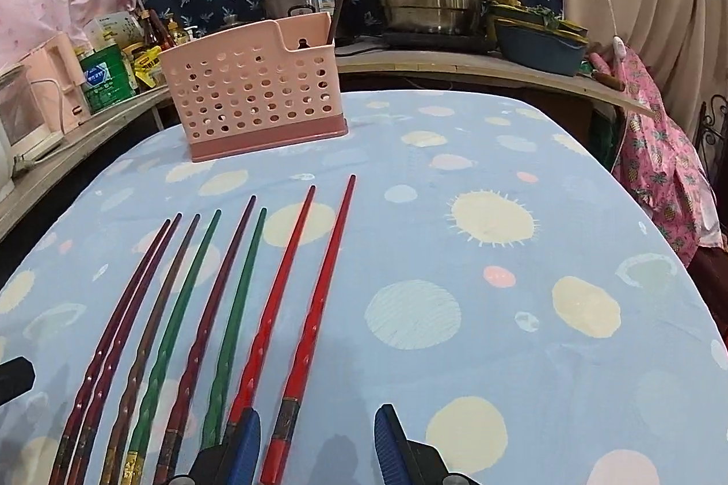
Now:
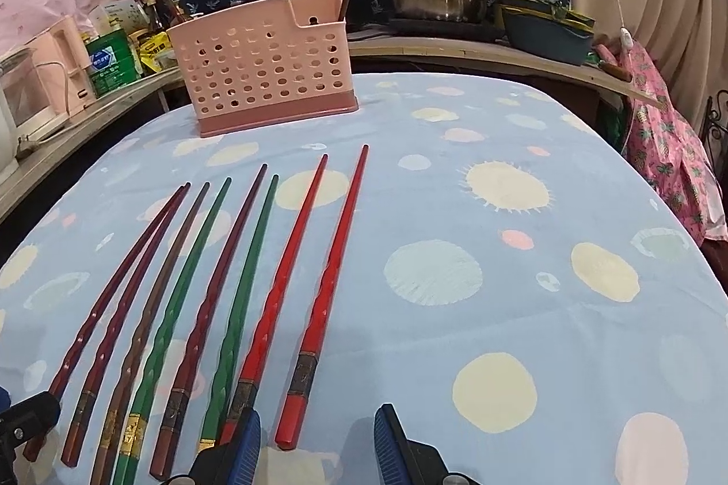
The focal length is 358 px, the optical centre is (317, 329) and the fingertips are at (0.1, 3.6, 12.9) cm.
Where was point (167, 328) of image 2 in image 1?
[160, 369]
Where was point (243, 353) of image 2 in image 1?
[231, 397]
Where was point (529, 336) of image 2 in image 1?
[504, 378]
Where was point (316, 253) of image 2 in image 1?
[301, 295]
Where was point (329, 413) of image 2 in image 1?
[309, 456]
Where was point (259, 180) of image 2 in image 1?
[247, 214]
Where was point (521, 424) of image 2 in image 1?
[490, 466]
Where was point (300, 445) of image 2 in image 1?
[283, 484]
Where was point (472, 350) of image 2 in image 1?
[448, 394]
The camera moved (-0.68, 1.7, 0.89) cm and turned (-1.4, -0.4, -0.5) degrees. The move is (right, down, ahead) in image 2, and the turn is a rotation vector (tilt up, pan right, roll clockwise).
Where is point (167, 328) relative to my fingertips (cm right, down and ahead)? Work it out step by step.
Same point in image 1: (160, 369)
Lens distortion: too large to triangulate
Depth by eye ≈ 17.3 cm
Right of the camera ≈ -7.7 cm
Down from the camera ≈ 0.0 cm
Offset = (right, down, depth) - fingertips = (-7.7, 0.0, 17.3) - (0.1, 3.6, 12.9) = (-7.8, -3.6, 4.4) cm
Between the fingers? no
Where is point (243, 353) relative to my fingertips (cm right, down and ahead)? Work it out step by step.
Same point in image 1: (231, 397)
Lens distortion: small
Without the rotation = (231, 397) rotated by (1.4, 0.4, 0.5) degrees = (233, 387)
Disparity in y = 387 - 353 = 34 px
Pixels from centre = 387 - 329 = 58 px
Depth = (focal length × move down - pixels from centre × move ahead) / disparity = (358 × 1.7 - 58 × 0.89) / 34 = (608.6 - 51.62) / 34 = 556.98 / 34 = 16.4 cm
Right of the camera = (x - centre x) × depth / focal length = (243 - 317) × 16.4 / 358 = -3.4 cm
Down from the camera = (y - centre y) × depth / focal length = (353 - 329) × 16.4 / 358 = 1.1 cm
Offset = (right, down, depth) - fingertips = (-3.4, 1.1, 16.4) - (0.1, 3.6, 12.9) = (-3.5, -2.5, 3.5) cm
Between the fingers? no
